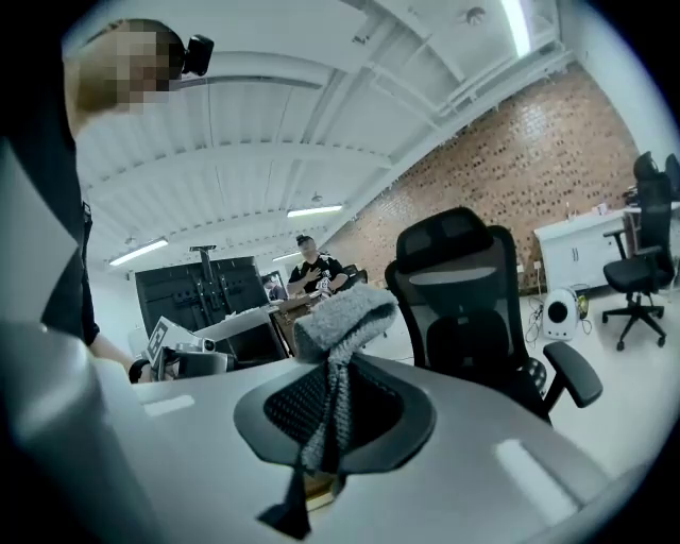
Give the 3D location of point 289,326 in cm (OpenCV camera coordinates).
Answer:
(-25.6, 26.5, 74.0)

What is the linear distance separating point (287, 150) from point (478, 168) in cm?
247.2

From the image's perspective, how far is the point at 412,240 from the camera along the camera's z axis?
0.580m

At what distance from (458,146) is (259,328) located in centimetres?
301.9

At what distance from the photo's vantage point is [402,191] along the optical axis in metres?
2.624

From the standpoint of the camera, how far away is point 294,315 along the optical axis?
777mm

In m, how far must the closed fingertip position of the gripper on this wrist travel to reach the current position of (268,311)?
0.720

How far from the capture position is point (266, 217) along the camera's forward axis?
115.37 inches

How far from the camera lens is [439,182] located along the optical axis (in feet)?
6.697

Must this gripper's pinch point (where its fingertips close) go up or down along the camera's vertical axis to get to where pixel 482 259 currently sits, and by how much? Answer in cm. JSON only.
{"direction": "up", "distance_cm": 9.7}

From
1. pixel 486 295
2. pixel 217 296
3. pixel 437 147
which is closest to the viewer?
pixel 486 295

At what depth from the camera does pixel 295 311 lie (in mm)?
784

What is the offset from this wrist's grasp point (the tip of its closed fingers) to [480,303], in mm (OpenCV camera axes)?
(497, 56, 353)

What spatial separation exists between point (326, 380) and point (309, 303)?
76.2cm

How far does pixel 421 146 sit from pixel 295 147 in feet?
6.179

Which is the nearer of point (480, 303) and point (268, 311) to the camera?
point (480, 303)

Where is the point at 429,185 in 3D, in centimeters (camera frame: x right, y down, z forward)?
(139.0, -138.1, 218.4)

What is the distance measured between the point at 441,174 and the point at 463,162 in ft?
1.263

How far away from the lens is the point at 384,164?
246.7cm

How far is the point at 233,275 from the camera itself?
1370mm

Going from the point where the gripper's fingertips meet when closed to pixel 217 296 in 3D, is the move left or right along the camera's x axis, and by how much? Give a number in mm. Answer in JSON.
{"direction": "left", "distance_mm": 1063}

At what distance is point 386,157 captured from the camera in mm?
2479

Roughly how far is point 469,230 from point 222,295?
1.687 m

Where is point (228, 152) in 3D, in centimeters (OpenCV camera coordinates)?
(-121.7, -129.2, 127.6)

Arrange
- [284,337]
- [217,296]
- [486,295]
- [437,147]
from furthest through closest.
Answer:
[437,147] > [217,296] > [284,337] > [486,295]

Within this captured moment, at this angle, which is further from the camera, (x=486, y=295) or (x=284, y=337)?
(x=284, y=337)
